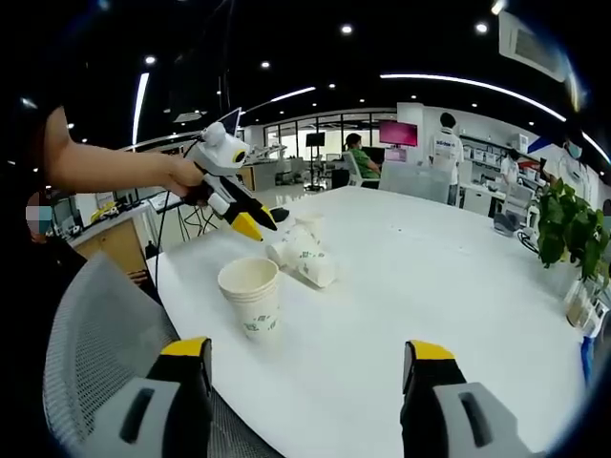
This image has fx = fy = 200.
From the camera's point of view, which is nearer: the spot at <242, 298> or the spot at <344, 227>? The spot at <242, 298>.
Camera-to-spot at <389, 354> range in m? 0.213 m.
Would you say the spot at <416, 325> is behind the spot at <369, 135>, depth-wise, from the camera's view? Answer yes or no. No.
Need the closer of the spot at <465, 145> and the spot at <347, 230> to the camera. The spot at <347, 230>.
